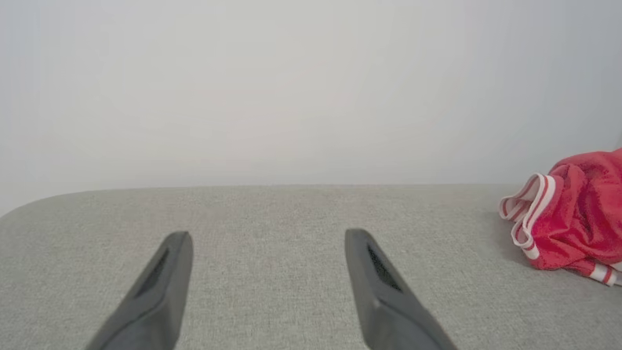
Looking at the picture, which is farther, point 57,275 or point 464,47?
point 464,47

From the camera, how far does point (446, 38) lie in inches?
24.89

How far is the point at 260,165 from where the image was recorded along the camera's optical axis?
0.666m

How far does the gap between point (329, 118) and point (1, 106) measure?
52.4 centimetres

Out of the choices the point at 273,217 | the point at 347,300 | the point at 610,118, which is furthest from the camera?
the point at 610,118

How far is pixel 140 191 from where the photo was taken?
477mm

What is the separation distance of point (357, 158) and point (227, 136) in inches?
9.01

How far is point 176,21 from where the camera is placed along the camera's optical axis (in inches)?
21.64

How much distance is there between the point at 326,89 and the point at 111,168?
38.3 cm

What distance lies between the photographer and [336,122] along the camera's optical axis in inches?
25.90

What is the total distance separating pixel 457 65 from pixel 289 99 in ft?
0.917

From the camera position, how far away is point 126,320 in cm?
7.2

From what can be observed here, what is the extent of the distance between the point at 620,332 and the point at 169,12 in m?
0.602

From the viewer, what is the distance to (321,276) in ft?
1.062

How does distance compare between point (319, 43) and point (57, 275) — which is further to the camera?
point (319, 43)

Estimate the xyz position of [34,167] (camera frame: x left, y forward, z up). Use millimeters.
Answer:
(462, 603, 12)

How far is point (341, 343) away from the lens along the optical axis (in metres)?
0.265

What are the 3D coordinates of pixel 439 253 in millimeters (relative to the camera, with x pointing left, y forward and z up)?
(-111, 345, -69)

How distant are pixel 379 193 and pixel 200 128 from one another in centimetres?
32.4

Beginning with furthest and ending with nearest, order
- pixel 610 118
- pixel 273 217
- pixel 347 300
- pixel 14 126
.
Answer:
1. pixel 610 118
2. pixel 14 126
3. pixel 273 217
4. pixel 347 300

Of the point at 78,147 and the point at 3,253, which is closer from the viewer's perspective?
the point at 3,253

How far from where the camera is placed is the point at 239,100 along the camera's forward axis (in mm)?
615

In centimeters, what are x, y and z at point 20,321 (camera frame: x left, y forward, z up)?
(22.3, 27.3, -11.3)
